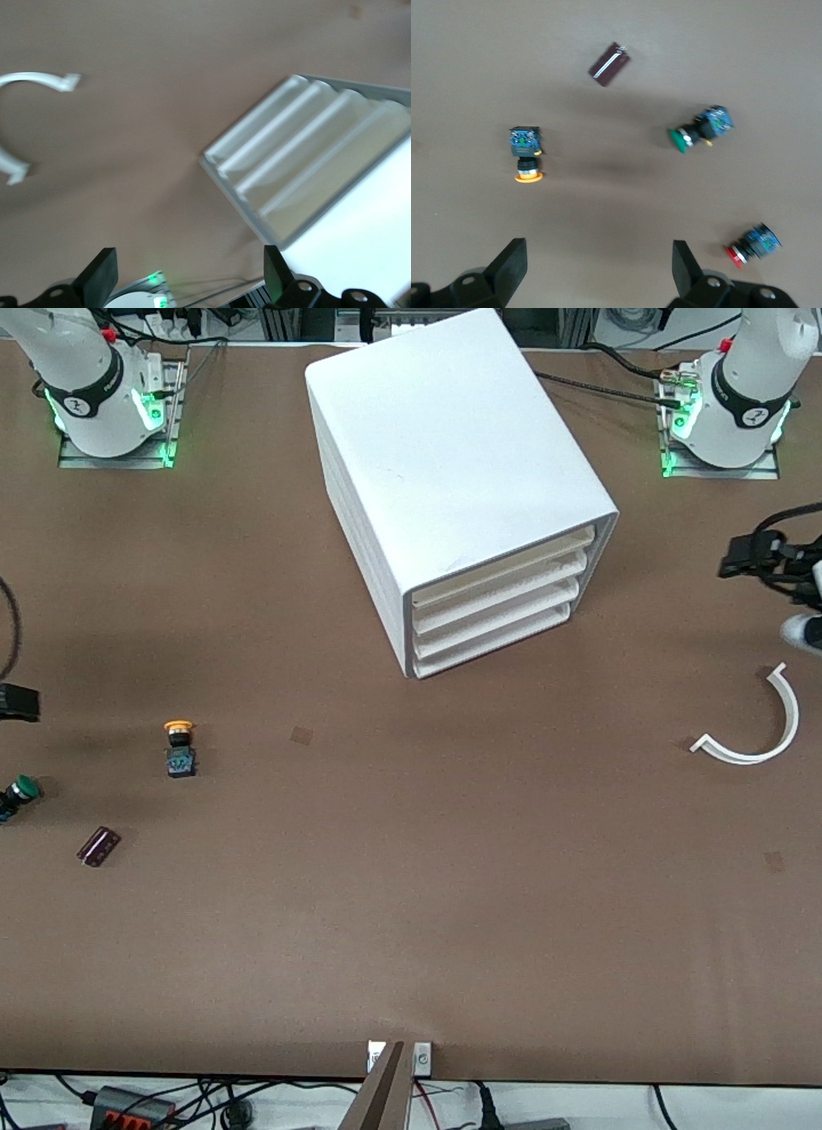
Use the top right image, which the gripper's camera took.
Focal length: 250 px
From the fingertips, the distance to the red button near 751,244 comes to 13.1 in.
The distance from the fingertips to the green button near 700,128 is 9.1 in.
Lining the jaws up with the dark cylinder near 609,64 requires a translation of 0.0 in to the right and 6.1 in up.
